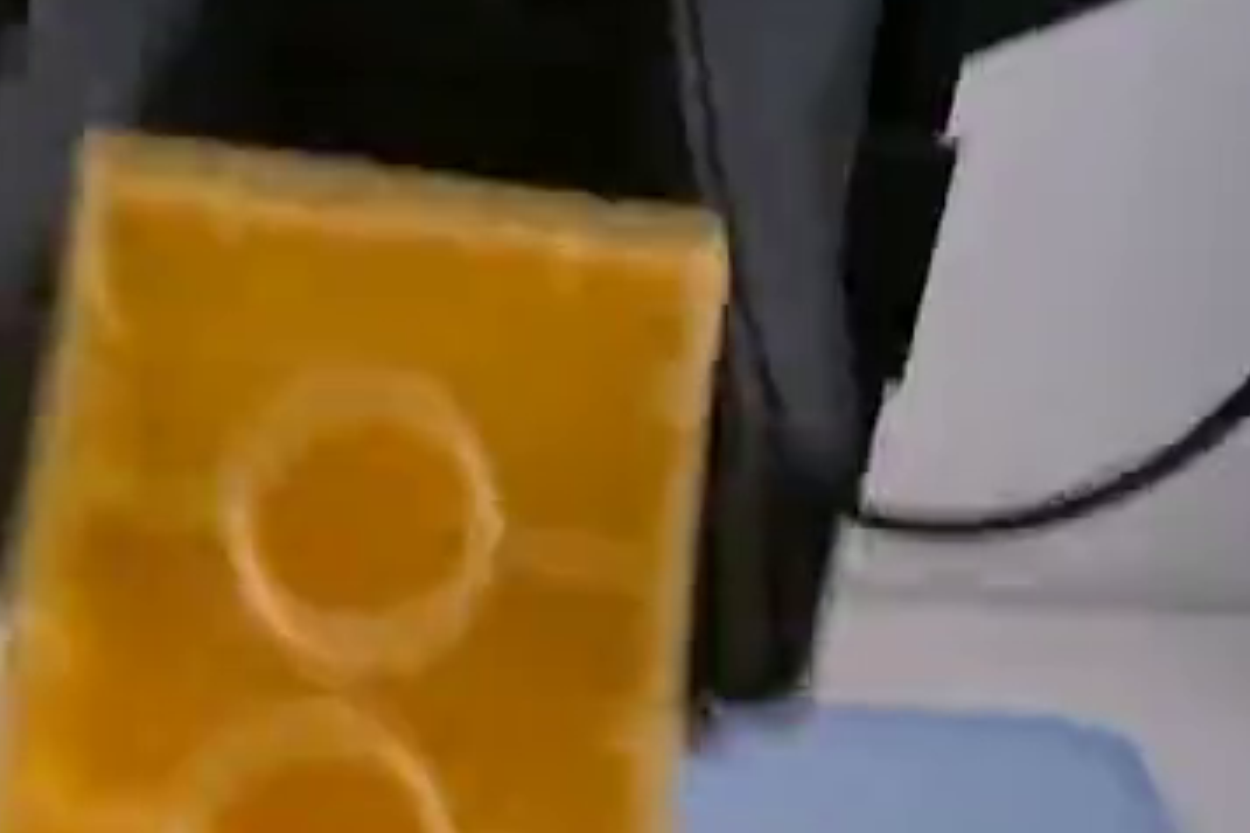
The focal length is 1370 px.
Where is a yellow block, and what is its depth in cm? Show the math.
Location: (337, 715)
Edge pixels: (6, 655), (676, 745)
Span in the image = sqrt((676 - 6)^2 + (745 - 655)^2) = 676 px
Real span ≈ 3.2 cm
Distance from the camera = focal length * real span / span in the image = 1370 * 3.2 / 676 = 6.5 cm
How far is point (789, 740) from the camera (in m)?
0.770
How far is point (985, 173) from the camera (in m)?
0.853
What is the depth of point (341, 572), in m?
0.065
